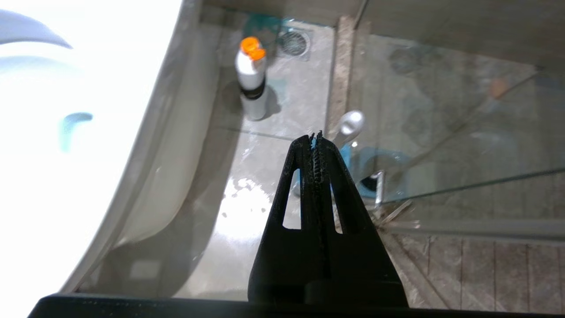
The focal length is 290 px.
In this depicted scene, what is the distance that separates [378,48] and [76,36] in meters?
0.716

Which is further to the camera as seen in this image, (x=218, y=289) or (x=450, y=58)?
(x=450, y=58)

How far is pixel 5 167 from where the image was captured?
0.441 metres

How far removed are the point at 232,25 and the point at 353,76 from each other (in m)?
0.380

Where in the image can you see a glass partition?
(464, 132)

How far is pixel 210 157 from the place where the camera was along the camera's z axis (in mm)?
727

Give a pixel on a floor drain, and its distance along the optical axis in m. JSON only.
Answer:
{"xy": [293, 43], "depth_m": 0.817}

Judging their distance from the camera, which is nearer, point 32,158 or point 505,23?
point 32,158

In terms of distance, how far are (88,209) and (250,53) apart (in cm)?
34.8

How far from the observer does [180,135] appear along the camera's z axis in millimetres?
584

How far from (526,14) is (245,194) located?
782mm

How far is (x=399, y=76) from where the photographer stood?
0.786 m

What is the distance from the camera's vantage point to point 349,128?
0.302m

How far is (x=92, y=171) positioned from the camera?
0.301 metres

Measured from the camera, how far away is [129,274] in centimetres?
65.8

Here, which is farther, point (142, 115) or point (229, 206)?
point (229, 206)

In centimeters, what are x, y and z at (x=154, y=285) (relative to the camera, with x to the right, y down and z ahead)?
(-30.1, 29.1, 65.4)

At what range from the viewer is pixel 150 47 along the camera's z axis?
1.097 ft

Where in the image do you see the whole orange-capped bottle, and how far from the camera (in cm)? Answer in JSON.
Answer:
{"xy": [252, 79], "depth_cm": 55.4}

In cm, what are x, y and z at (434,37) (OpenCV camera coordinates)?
(41.3, -33.6, 77.0)

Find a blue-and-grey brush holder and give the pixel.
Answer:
(374, 170)
